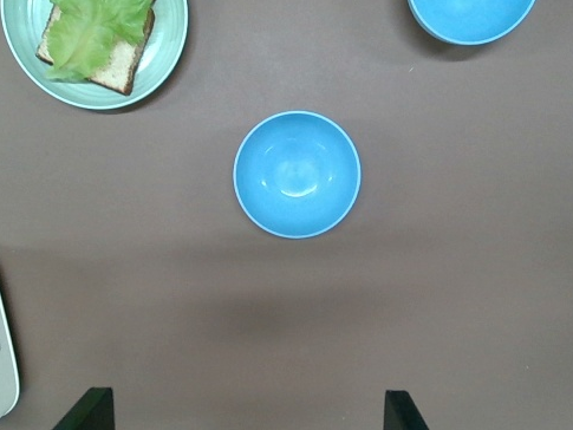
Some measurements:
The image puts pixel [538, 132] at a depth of 53.1 cm.
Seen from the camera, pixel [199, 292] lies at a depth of 55.8 cm.
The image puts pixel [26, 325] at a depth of 56.5 cm.
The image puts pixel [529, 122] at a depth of 52.9 cm.
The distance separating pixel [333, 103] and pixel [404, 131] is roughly 8.8 cm.
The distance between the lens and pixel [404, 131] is 53.1 cm.
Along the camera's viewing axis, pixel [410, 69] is 52.2 cm out.
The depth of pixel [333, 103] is 52.7 cm.
